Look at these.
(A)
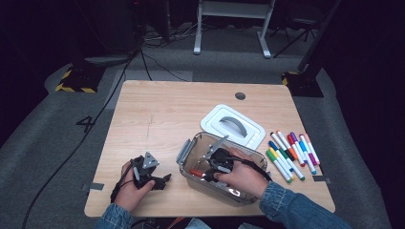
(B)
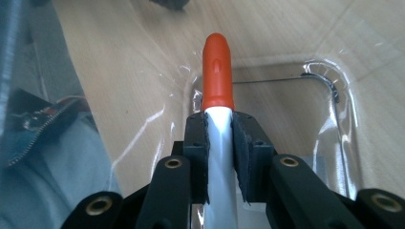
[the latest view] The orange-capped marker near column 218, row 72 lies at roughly 11 cm from the camera.
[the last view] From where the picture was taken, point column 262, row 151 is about 7 cm away.
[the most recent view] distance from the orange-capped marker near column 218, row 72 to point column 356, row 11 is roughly 14 cm
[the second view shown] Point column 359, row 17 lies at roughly 16 cm from the camera.
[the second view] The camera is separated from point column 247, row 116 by 10 cm.
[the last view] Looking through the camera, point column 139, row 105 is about 18 cm away.
